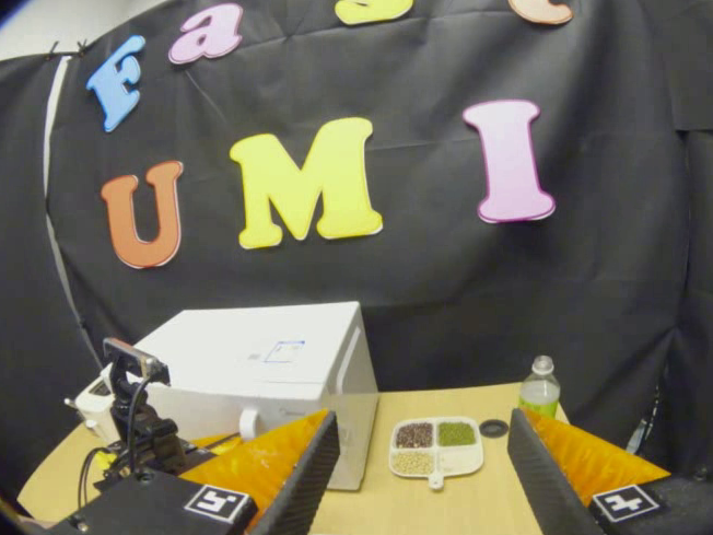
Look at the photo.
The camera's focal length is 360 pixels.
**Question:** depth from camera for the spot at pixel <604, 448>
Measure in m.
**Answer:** The depth is 0.083 m.

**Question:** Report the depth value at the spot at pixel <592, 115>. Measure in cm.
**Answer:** The camera is 58.6 cm from the spot at pixel <592, 115>.

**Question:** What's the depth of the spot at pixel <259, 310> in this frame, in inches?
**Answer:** It's roughly 28.0 in from the lens.

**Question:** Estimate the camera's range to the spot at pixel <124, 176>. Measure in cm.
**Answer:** The camera is 79.2 cm from the spot at pixel <124, 176>.

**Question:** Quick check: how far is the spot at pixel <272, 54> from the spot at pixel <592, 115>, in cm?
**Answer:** 78.3 cm

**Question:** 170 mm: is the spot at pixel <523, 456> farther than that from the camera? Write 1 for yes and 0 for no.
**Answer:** 0

